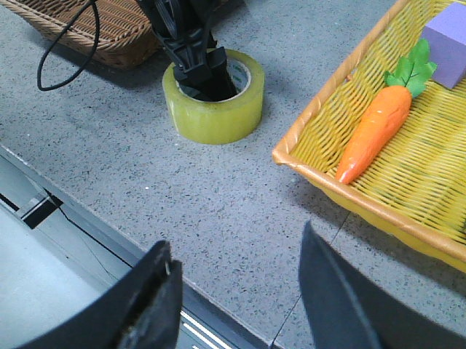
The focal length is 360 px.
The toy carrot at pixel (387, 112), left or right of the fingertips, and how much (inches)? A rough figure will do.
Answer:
Maybe 6 in right.
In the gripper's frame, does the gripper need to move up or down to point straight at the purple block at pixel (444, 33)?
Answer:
In the gripper frame, pointing straight at the purple block at pixel (444, 33) requires the gripper to move up.
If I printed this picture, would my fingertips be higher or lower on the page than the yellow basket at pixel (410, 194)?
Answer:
In the picture, the fingertips appear lower than the yellow basket at pixel (410, 194).
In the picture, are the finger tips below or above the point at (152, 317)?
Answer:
In the picture, the finger tips are above the point at (152, 317).
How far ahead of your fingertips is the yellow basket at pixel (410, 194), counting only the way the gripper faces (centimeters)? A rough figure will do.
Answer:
The yellow basket at pixel (410, 194) is 21 cm ahead.
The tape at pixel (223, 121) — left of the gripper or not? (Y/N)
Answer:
Y
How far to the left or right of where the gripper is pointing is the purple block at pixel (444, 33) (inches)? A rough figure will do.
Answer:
For the purple block at pixel (444, 33): 9 in right.
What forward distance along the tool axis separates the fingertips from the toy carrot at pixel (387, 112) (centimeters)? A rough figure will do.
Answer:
26 cm forward.
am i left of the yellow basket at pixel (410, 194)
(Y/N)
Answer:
Y
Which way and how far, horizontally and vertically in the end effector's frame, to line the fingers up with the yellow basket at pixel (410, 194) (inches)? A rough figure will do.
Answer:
The in-plane displacement from the gripper axis to the yellow basket at pixel (410, 194) amounts to 6 in right and 3 in down.
